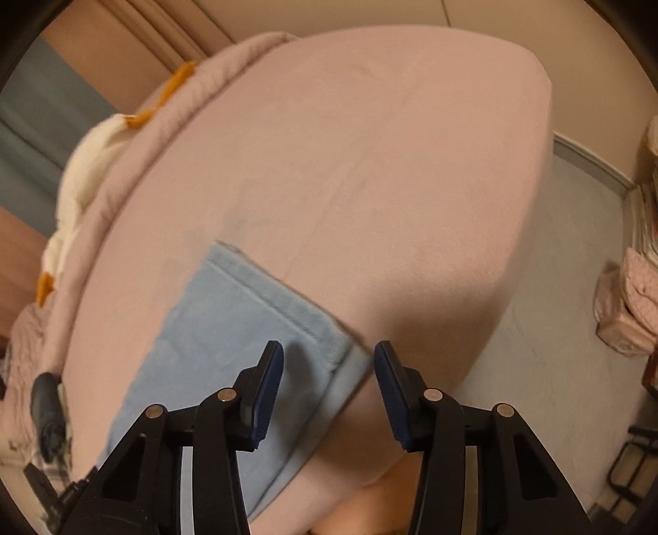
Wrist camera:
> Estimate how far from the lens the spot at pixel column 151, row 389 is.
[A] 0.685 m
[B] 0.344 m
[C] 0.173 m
C
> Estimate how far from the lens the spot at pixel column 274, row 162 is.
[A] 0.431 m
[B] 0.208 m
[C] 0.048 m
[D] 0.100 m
B
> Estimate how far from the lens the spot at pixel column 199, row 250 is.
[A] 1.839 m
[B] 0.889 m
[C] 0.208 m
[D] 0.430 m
C
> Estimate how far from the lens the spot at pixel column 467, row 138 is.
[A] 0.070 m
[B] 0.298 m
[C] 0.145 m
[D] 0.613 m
C
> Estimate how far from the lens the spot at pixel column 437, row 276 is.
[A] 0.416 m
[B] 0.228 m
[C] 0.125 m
C
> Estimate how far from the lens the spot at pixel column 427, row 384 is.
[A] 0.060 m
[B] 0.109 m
B
